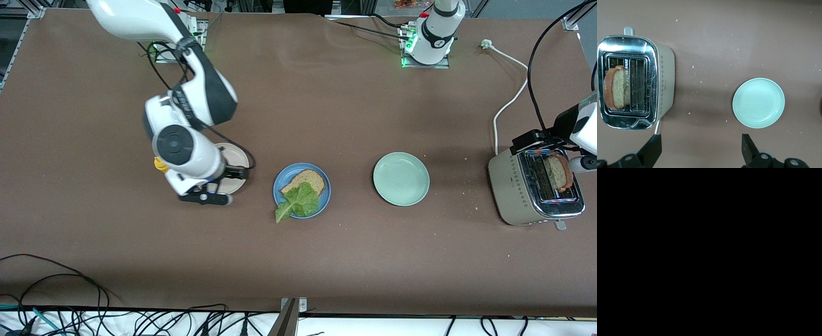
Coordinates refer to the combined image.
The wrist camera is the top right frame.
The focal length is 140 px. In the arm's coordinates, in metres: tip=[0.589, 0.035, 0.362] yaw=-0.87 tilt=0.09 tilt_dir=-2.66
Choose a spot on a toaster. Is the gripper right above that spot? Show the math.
Toaster: at (635, 91)
Going straight down, the gripper lands at: (709, 85)
Offset right in the picture ≈ -0.196 m
Offset up in the picture ≈ 0.014 m (measured parallel to the ground, though from here the point appears below the landing spot)
Picture right, in the arm's axes = (cos(yaw), sin(yaw)) = (cos(-0.87), sin(-0.87)) = (0.645, -0.764)
Picture up, in the arm's axes = (-sin(yaw), cos(yaw)) = (0.764, 0.645)
Move = offset right · picture right + offset up · picture up = -0.196 · (0.645, -0.764) + 0.014 · (0.764, 0.645) = (-0.116, 0.159) m
New position = tip + move = (0.589, 0.035) + (-0.116, 0.159) = (0.473, 0.194) m
Length of the move = √((-0.116)² + 0.159²) = 0.197 m
Lined up (within 0.02 m)? 0.197 ≥ 0.02, so no
